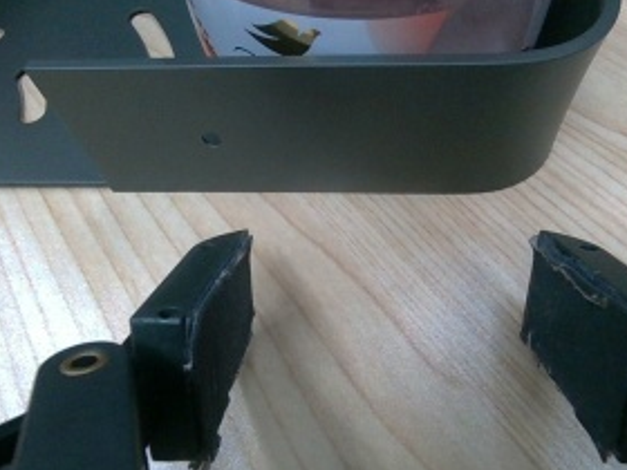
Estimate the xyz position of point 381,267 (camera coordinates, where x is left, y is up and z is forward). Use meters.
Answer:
(-0.016, -0.008, 0.115)

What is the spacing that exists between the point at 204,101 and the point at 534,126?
0.073 metres

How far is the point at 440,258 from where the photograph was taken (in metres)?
0.115

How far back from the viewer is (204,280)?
75 millimetres

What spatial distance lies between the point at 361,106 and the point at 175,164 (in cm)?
4.9

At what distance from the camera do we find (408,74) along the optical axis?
3.69 inches

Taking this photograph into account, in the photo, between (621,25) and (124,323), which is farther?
(621,25)

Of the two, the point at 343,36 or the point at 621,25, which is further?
the point at 621,25

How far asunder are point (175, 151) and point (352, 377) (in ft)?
0.218

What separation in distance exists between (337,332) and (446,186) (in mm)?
47

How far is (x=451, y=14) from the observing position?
0.294 feet

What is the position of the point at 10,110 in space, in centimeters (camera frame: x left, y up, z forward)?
(9.1, 3.7, 15.2)

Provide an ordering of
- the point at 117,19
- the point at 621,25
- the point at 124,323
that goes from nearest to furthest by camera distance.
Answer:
the point at 124,323 < the point at 621,25 < the point at 117,19

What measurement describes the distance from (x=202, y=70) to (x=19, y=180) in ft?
0.237

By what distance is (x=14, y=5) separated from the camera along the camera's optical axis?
0.181 meters

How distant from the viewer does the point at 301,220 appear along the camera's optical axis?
0.406 feet

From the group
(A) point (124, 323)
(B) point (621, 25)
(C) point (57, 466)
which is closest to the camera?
(C) point (57, 466)

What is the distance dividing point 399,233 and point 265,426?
0.054 meters

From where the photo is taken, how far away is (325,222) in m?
0.123

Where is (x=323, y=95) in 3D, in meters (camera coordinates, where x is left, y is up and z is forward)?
(-0.002, 0.028, 0.100)

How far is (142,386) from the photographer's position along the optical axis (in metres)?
0.065

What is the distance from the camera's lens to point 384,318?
0.108 metres

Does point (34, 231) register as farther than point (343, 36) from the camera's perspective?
Yes
